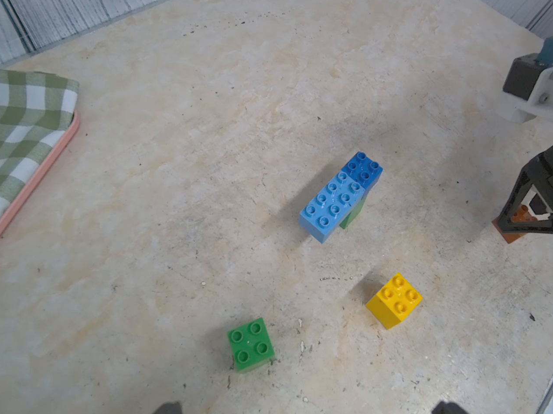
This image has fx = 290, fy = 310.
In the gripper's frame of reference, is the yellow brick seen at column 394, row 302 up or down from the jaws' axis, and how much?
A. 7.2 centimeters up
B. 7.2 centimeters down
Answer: B. 7.2 centimeters down
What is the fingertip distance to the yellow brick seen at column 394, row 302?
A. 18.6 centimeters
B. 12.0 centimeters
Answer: A. 18.6 centimeters
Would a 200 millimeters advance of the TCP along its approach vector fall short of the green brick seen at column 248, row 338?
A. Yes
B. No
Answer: B. No
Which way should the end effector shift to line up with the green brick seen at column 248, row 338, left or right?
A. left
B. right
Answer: A. left
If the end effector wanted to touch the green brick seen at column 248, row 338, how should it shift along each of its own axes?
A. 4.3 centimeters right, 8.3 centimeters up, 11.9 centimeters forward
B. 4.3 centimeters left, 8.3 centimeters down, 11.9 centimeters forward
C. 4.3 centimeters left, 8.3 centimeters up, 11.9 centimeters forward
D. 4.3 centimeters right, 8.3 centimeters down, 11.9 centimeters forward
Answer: B. 4.3 centimeters left, 8.3 centimeters down, 11.9 centimeters forward
